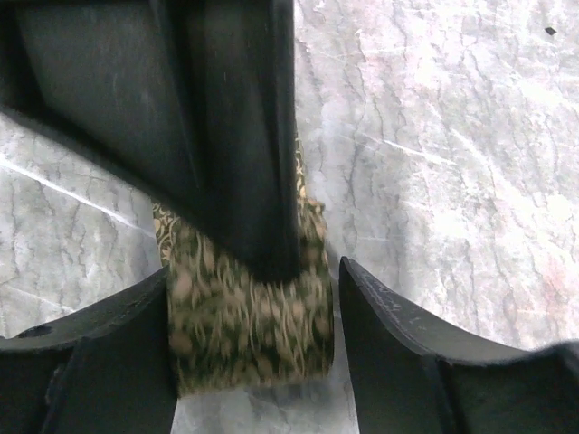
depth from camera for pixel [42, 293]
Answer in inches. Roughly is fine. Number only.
6
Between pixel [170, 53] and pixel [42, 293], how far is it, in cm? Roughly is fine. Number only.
12
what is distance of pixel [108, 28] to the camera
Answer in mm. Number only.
77
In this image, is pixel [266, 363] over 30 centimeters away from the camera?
No.
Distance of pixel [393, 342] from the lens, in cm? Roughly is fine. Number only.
8
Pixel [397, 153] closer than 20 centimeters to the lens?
Yes.
